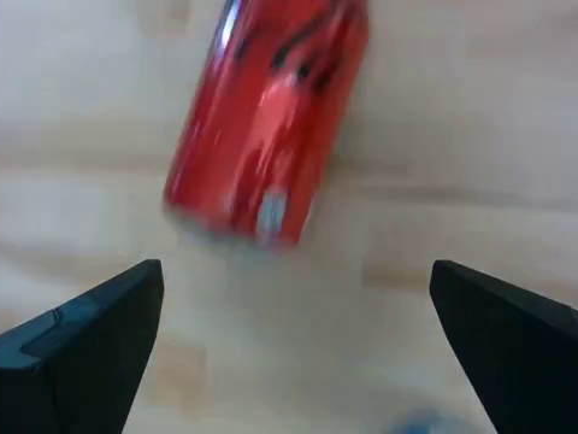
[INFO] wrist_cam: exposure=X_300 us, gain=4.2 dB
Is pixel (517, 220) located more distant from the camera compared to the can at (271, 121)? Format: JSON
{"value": true}
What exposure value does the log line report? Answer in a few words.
X_300 us
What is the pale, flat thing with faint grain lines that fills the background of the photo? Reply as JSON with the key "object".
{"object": "wooden surface"}
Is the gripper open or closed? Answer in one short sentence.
The gripper is open.
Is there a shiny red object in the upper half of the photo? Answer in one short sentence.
Yes, there is a shiny red object in the upper half.
